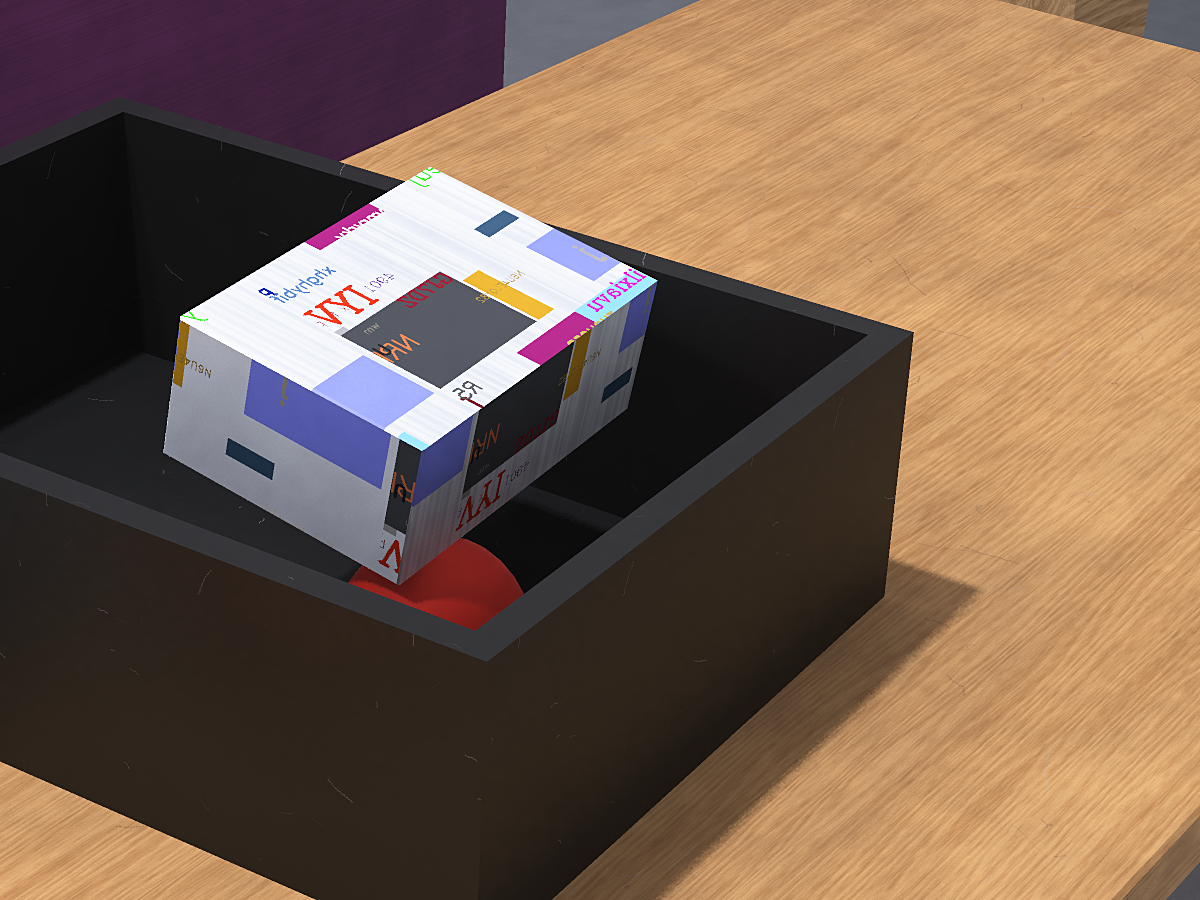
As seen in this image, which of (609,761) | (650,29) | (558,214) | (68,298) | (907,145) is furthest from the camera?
(650,29)

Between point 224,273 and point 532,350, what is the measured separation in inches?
11.15

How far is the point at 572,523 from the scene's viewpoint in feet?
4.032

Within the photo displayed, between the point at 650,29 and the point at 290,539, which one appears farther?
the point at 650,29

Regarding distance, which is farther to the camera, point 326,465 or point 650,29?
point 650,29

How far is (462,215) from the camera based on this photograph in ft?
3.712

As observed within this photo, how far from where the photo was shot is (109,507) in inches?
38.72

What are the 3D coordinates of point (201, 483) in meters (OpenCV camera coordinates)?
(-0.170, 0.014, 1.244)

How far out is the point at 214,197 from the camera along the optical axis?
4.235 ft

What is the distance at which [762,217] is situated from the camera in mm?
1536

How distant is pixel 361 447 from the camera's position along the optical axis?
3.340 ft

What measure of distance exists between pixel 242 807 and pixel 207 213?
1.248 feet

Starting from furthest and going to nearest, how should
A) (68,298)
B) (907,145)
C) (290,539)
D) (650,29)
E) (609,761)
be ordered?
(650,29)
(907,145)
(68,298)
(290,539)
(609,761)

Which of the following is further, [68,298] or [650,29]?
[650,29]

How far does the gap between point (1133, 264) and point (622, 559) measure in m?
0.613

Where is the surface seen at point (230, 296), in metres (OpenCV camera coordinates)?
(-0.134, -0.056, 1.056)

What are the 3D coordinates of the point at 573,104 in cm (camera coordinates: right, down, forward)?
(-1.5, -19.8, 166.8)

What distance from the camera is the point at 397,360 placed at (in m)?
1.043

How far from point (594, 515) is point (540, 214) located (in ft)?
1.074

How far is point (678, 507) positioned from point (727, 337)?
18.1 centimetres

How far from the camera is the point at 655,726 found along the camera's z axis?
3.394ft

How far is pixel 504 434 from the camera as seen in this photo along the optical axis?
1.058 metres

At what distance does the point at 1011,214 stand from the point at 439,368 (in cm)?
59.1
